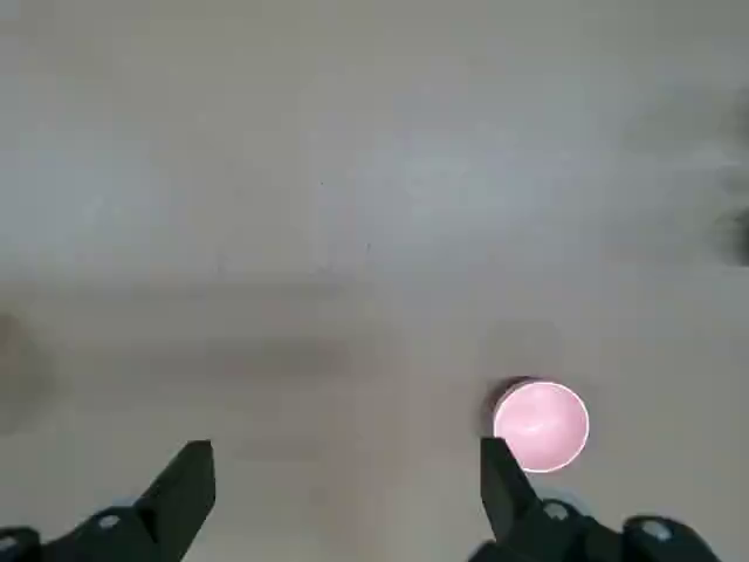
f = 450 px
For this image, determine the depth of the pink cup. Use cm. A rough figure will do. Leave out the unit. 62
